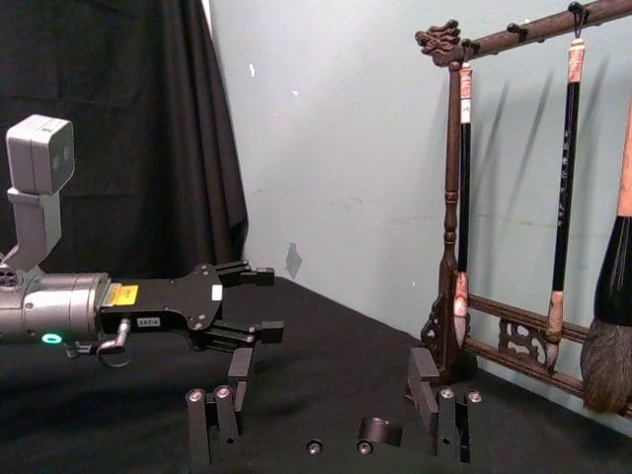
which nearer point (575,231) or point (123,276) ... point (575,231)
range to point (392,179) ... 53 centimetres
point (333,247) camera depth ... 68 centimetres
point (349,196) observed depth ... 62 centimetres
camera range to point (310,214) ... 73 centimetres
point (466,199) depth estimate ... 35 centimetres
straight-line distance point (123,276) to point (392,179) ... 68 centimetres
